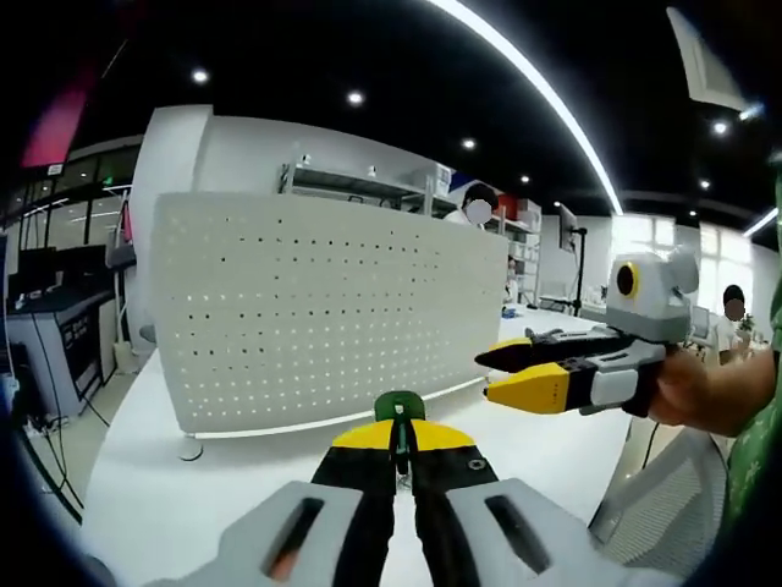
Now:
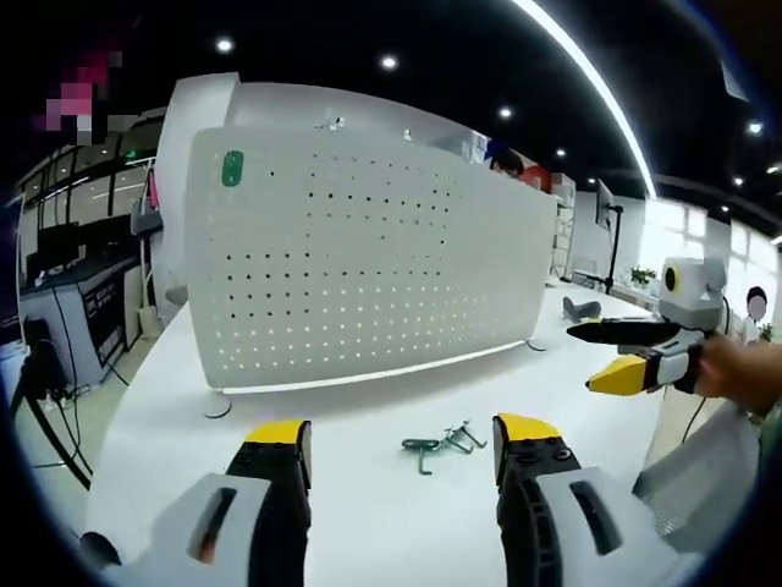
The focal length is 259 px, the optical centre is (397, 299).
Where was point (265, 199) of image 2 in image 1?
[221, 262]
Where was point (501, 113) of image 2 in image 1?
[464, 144]
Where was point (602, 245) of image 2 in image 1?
[570, 267]
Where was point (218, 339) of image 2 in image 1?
[186, 389]
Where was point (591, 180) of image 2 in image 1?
[556, 203]
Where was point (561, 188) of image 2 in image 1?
[526, 215]
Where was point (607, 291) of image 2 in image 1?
[576, 313]
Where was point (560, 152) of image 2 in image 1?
[524, 178]
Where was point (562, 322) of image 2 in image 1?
hidden
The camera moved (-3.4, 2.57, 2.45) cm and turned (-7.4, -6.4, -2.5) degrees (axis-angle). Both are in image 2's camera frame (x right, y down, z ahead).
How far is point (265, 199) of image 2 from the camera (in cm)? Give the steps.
Same point in image 1: (221, 262)
Lens distortion: too large to triangulate
Depth: about 26.7 cm
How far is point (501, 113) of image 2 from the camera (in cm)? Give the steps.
Same point in image 1: (464, 144)
Lens distortion: too large to triangulate
Depth: about 268.2 cm
